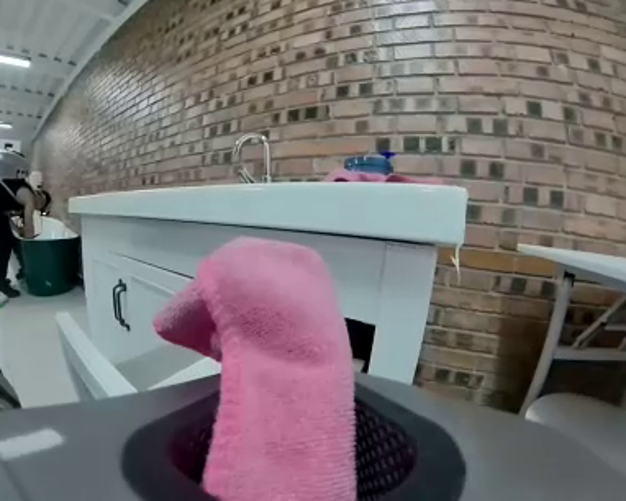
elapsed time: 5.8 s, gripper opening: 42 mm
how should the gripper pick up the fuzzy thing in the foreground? pinch the fabric gently and lift
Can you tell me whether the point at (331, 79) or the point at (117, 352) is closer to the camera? The point at (117, 352).
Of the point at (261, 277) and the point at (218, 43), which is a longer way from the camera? The point at (218, 43).
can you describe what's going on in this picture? a fuzzy pink cloth is sticking up in front of the camera, over a dark holder with a textured inside. behind it there's a white vanity-style cabinet with a curved metal faucet, set against a brick wall. off to the left, a person stands near a big green bin.
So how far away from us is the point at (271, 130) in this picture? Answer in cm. 83.3 cm.
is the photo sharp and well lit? it's brightly lit by ceiling lights, but the image is a bit soft and has wide-angle distortion.
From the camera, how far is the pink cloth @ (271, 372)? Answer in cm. 7.1 cm.
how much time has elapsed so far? 5.8 s
